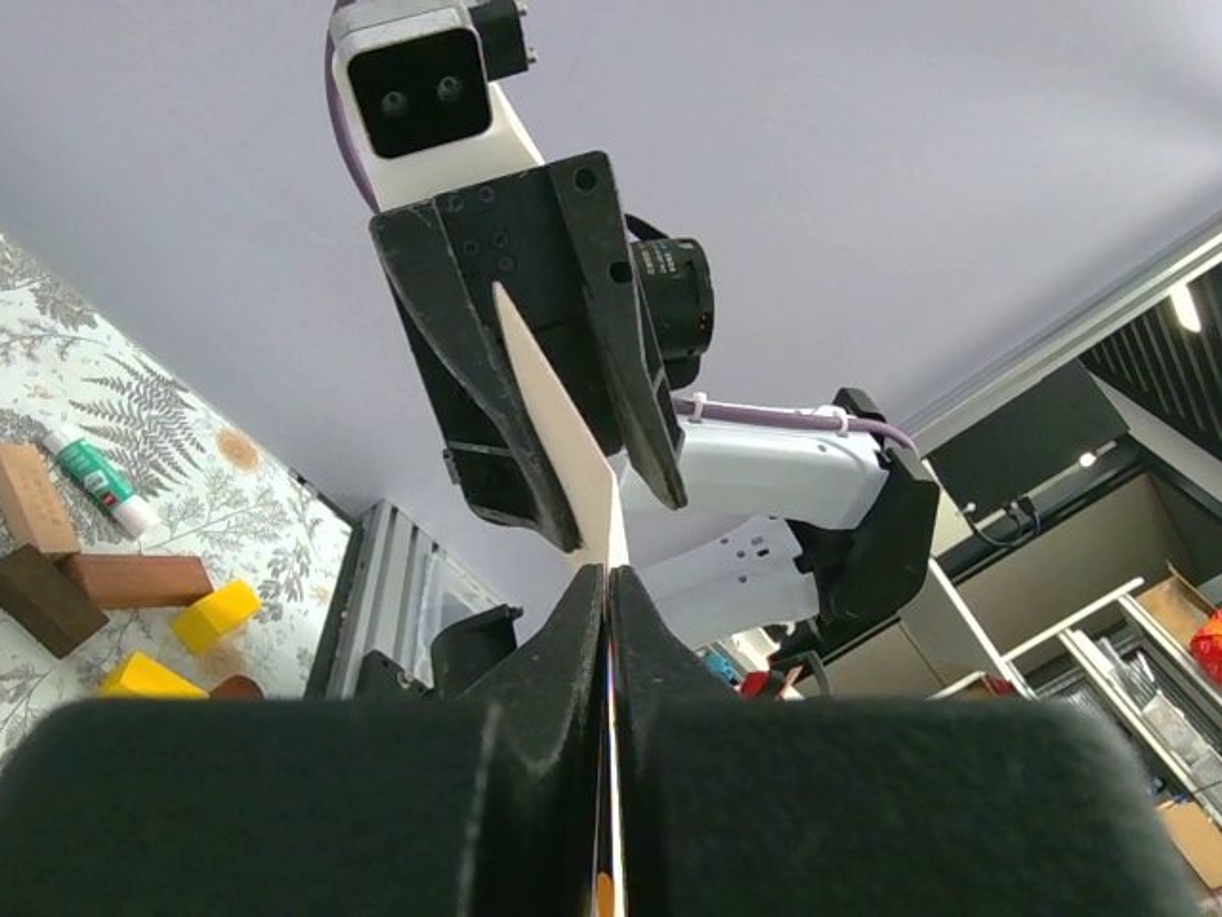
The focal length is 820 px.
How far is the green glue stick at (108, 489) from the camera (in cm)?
53.9
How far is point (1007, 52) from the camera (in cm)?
71.4
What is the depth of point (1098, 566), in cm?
394.3
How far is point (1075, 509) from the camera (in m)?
4.038
